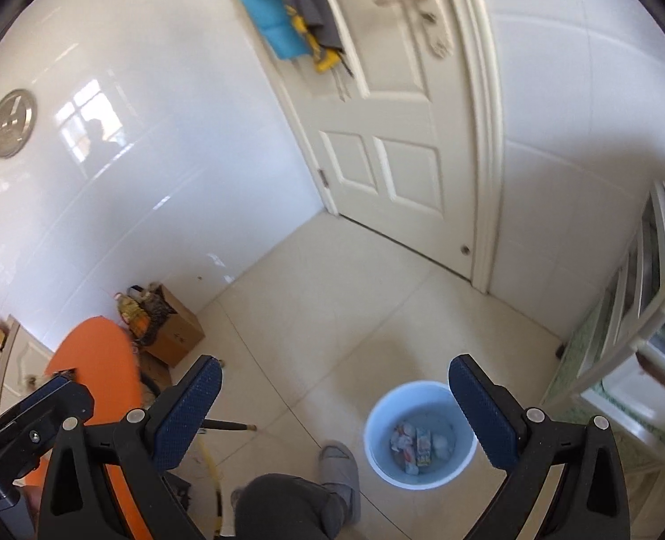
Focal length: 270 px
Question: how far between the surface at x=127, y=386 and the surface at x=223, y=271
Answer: 42.7 inches

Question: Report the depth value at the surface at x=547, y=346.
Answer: 25.5 inches

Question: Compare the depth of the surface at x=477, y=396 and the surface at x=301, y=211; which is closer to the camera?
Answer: The surface at x=477, y=396

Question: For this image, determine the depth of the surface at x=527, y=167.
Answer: 17.7 inches

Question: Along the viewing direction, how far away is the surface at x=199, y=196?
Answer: 40.3 inches

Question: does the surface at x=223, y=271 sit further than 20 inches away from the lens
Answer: Yes

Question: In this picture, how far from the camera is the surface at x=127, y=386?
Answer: 8.3 inches

